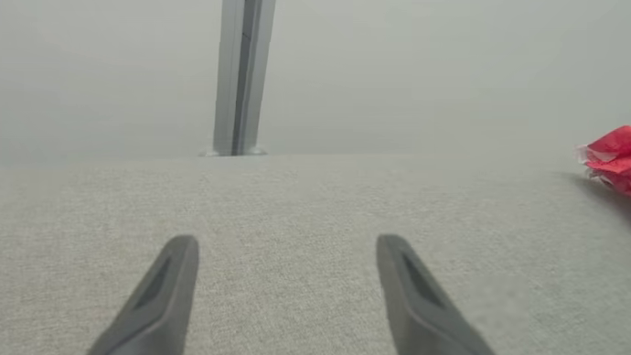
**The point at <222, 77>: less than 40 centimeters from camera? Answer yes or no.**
No.

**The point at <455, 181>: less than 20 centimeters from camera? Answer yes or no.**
No.

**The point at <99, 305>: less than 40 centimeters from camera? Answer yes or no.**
Yes.

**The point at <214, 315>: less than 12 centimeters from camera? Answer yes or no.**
No.

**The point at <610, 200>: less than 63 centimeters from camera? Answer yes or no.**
Yes.

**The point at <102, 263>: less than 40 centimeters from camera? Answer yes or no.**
Yes.

